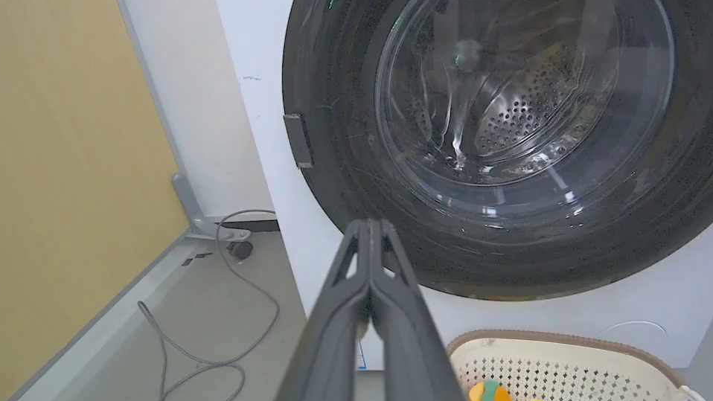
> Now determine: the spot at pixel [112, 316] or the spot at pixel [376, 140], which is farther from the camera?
The spot at pixel [112, 316]
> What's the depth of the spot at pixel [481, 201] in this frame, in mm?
479 millimetres
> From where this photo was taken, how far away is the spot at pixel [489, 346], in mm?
522 millimetres
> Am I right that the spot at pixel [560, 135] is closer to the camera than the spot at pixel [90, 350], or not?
Yep
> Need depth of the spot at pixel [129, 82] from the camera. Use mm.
946 millimetres
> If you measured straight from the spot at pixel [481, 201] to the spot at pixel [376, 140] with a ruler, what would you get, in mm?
166 millimetres
